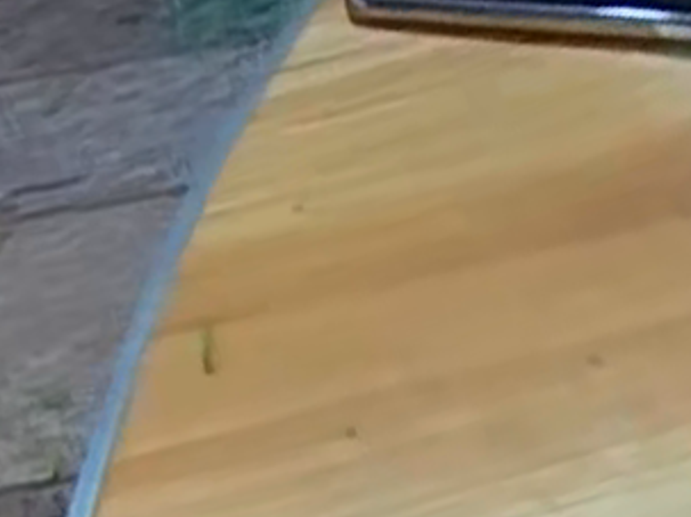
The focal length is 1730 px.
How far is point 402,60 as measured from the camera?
1.562 ft

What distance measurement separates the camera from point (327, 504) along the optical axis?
14.90 inches

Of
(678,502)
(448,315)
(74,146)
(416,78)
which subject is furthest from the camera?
(74,146)

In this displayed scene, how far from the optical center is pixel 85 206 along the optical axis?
56.70 inches

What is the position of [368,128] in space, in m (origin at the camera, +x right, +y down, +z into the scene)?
(0.006, -0.035, 0.458)

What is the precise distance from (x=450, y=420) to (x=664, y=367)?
0.051 meters

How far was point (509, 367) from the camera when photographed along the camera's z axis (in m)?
0.398

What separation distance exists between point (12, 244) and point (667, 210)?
1055 mm

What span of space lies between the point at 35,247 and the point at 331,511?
107.3 cm

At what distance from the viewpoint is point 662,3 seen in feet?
1.502

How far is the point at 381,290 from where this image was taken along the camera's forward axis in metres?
0.420

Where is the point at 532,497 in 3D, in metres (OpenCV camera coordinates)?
(0.040, 0.051, 0.376)

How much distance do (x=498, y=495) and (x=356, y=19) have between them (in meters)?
0.161

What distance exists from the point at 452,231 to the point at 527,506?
0.270 feet

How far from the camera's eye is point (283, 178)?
448 millimetres

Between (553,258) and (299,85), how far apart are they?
0.097 m

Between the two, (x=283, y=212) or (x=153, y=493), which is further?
(x=283, y=212)

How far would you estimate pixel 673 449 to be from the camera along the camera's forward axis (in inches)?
14.99

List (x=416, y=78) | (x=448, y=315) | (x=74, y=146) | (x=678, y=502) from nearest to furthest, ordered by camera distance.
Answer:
(x=678, y=502), (x=448, y=315), (x=416, y=78), (x=74, y=146)

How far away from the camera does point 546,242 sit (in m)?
0.422

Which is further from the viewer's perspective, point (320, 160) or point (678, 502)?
point (320, 160)

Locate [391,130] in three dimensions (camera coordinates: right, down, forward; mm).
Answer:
(12, -34, 456)

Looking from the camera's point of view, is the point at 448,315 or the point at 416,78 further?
the point at 416,78
